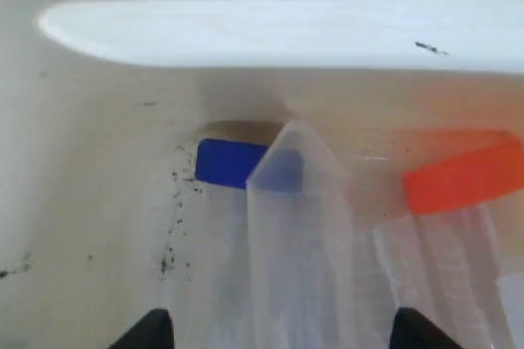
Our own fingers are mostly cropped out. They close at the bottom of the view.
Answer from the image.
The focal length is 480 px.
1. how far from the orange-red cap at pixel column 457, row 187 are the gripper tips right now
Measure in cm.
The orange-red cap at pixel column 457, row 187 is 7.4 cm away.
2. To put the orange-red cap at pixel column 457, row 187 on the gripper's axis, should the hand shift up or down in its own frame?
The gripper should go up.
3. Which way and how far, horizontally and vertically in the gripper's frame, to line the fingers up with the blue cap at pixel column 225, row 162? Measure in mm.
The gripper should go 18 mm to the left and 33 mm up.
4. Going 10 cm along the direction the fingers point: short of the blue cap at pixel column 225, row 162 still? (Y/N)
N
